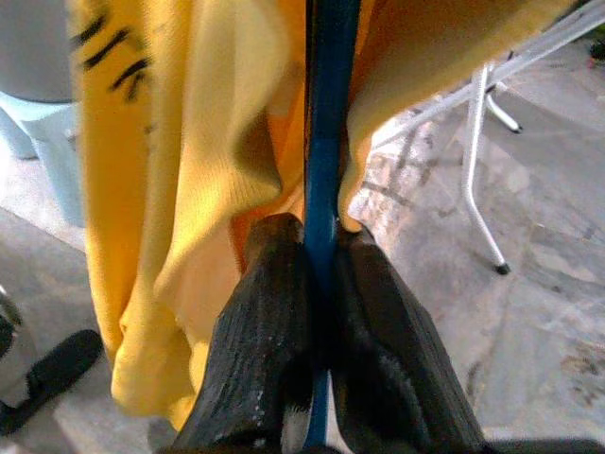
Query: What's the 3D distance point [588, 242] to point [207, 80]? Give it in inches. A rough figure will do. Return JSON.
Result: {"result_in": 49}
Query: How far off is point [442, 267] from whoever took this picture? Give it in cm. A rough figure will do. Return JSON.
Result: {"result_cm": 91}
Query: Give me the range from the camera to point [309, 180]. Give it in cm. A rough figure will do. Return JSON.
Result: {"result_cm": 8}
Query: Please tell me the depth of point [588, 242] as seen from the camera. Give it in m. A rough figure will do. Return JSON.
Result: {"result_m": 1.03}
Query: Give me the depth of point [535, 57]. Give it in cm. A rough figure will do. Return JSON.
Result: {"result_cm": 63}
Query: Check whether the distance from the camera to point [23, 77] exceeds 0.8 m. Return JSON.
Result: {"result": false}
